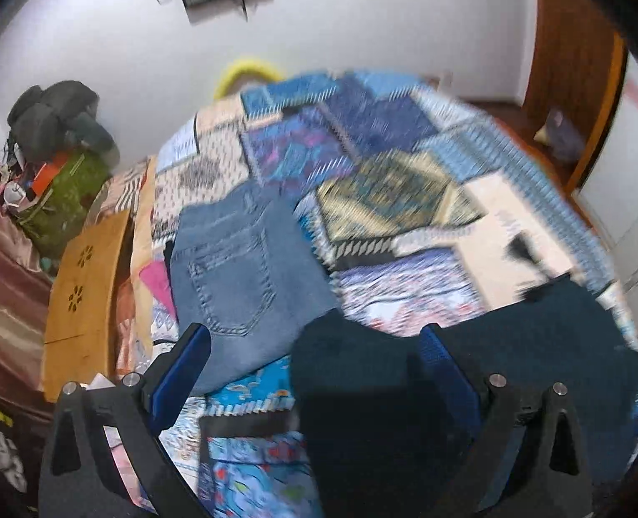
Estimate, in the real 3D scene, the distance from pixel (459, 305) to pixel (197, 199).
Roughly 48 cm.
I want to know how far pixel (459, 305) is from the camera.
Roughly 26 cm.
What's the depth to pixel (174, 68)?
Roughly 87 cm.
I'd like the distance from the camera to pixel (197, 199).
Roughly 46 cm.
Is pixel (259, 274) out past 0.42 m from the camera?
Nope.
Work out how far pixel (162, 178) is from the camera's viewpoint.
Roughly 49 cm.
